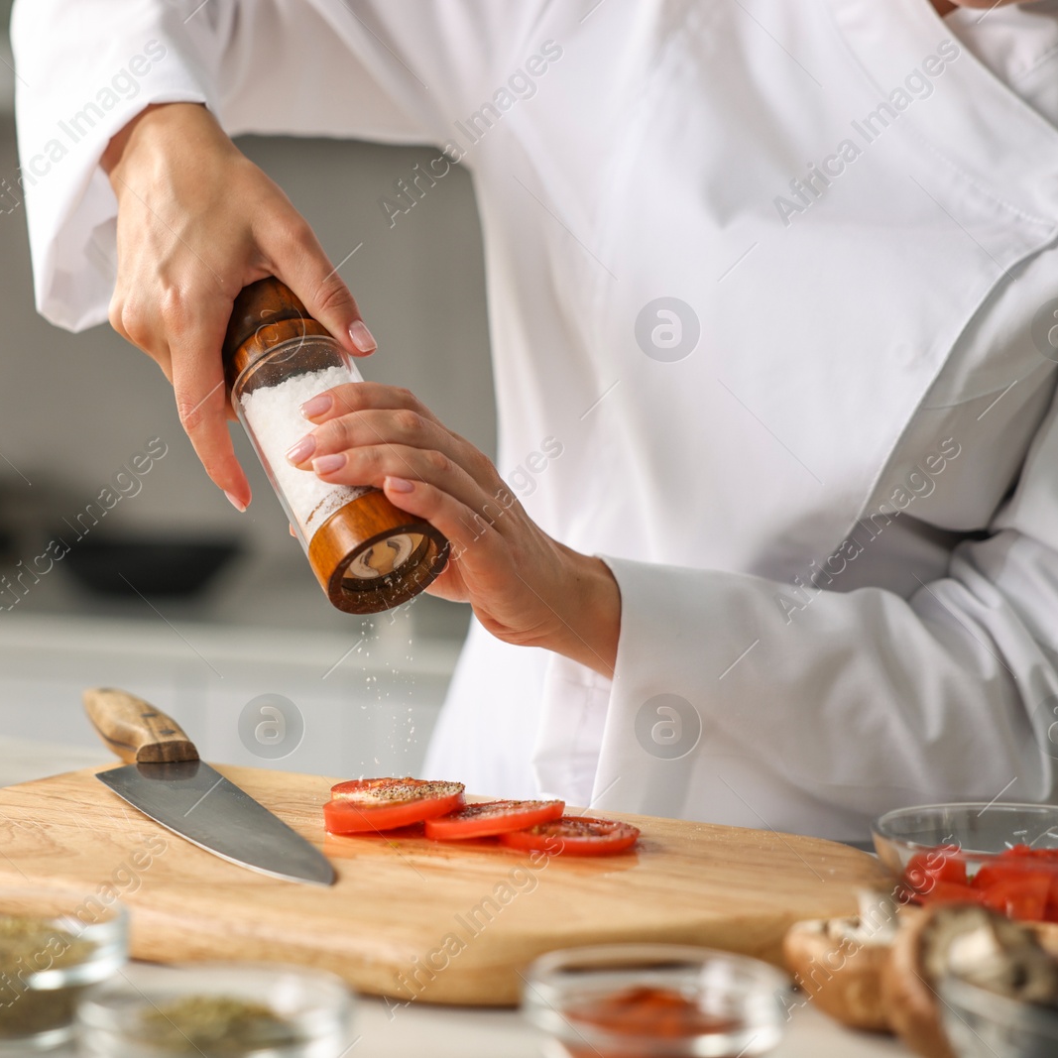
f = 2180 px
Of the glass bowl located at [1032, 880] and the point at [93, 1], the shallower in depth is the glass bowl located at [1032, 880].
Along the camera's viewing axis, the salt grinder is 0.90 meters out.
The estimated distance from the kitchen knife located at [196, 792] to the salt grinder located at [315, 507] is 0.16 meters.
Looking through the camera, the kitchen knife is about 0.97 meters away.
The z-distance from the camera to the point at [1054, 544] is 1.07 meters.
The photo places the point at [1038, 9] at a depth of 1.07 meters.
